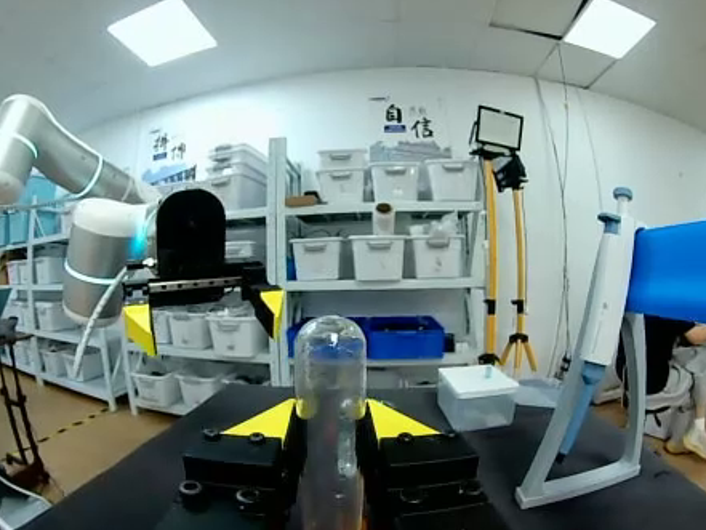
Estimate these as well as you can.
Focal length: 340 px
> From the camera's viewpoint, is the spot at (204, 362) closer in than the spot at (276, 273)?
Nope
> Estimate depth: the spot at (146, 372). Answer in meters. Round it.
2.1 m
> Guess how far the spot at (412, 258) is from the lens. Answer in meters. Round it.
1.8 m
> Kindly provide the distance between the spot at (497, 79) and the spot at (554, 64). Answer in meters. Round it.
0.5 m
